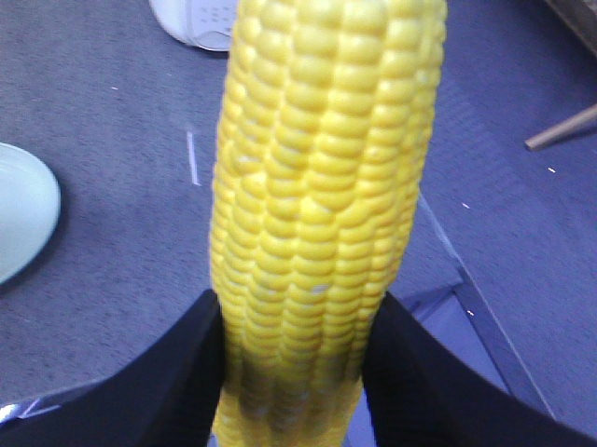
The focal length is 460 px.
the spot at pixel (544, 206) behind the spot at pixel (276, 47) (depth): 21.2 inches
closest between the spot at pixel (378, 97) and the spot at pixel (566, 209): the spot at pixel (378, 97)
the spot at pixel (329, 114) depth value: 3.2 inches
